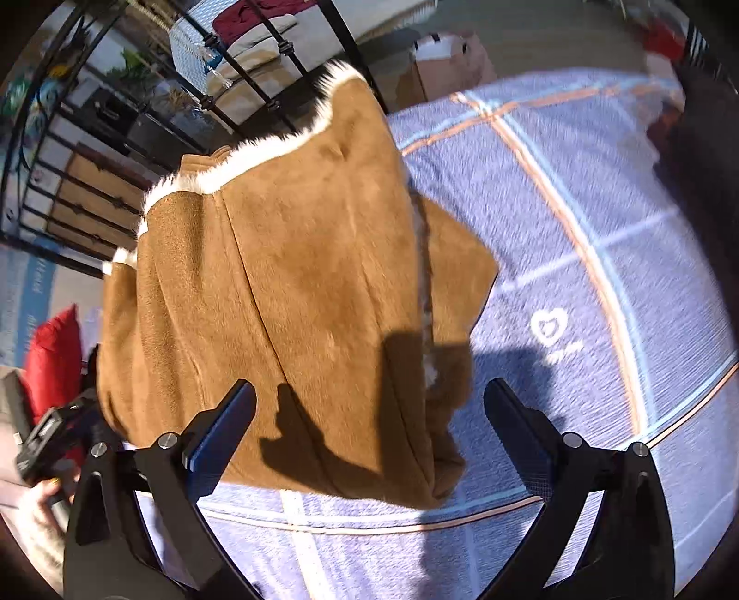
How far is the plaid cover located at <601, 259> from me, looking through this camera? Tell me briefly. The depth of the plaid cover located at <601, 259> is 18 cm.
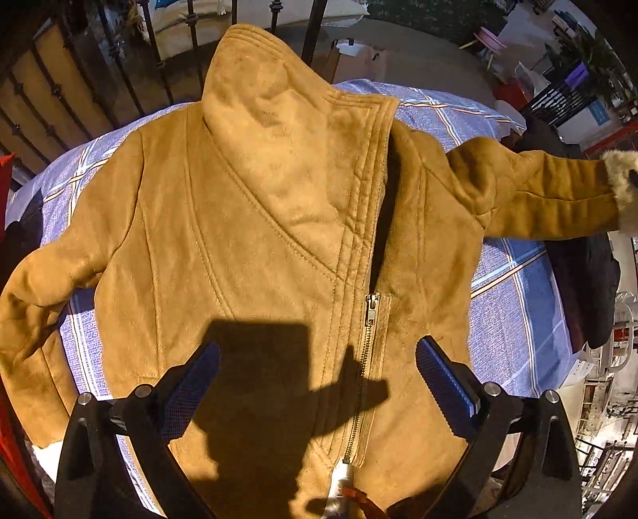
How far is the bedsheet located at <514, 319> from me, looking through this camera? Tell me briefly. The depth of the bedsheet located at <514, 319> is 28 cm.
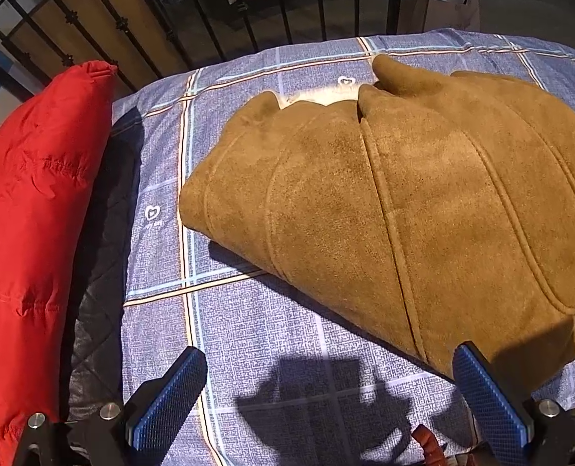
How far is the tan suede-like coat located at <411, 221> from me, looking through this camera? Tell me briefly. The depth of the tan suede-like coat located at <411, 221> is 19 cm.
